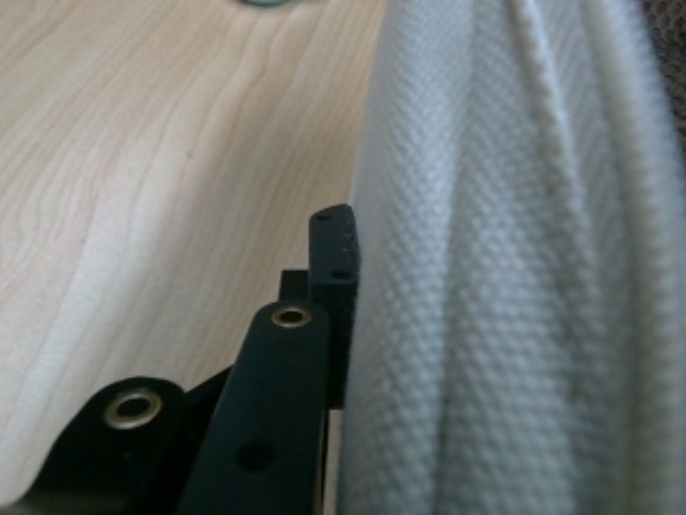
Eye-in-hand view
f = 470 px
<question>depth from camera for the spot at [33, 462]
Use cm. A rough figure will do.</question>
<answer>14 cm from the camera.</answer>
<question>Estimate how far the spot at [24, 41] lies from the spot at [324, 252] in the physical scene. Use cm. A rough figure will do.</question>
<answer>roughly 23 cm</answer>
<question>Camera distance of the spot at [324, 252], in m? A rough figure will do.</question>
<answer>Approximately 0.09 m.</answer>
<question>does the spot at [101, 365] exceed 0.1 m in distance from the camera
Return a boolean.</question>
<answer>true</answer>
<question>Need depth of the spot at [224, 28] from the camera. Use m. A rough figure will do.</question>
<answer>0.27 m.</answer>
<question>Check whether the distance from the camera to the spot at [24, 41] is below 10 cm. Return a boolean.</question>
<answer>false</answer>
